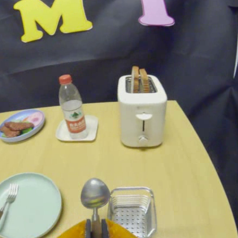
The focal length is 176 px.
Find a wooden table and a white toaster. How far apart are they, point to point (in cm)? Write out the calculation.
Wooden table: pixel (193, 206), depth ≈ 32.9 cm
White toaster: pixel (142, 111), depth ≈ 39.2 cm
Gap in the image plane ≈ 27.2 cm
Depth gap = 39.2 − 32.9 = 6.3 cm
Total distance = √(gap in the image plane² + depth gap²) = √(27.2² + 6.3²) = 27.9 cm
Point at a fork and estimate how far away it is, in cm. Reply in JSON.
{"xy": [1, 212], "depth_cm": 34.0}
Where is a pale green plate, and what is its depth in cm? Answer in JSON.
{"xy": [33, 218], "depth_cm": 34.7}
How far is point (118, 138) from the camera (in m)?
0.540
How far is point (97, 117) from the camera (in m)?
0.647
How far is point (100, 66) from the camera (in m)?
0.719
